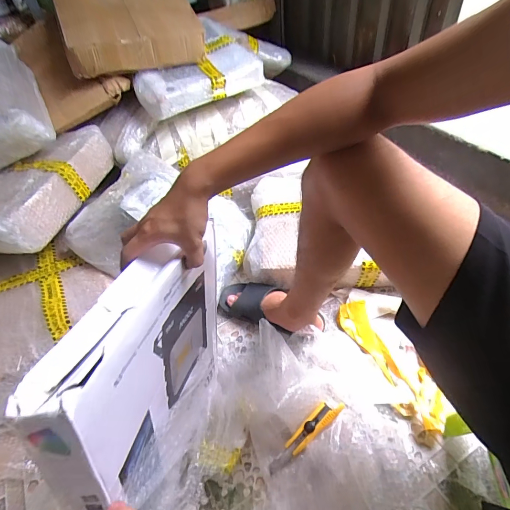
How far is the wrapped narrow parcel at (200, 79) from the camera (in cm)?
98.3
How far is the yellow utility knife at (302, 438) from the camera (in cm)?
60.3
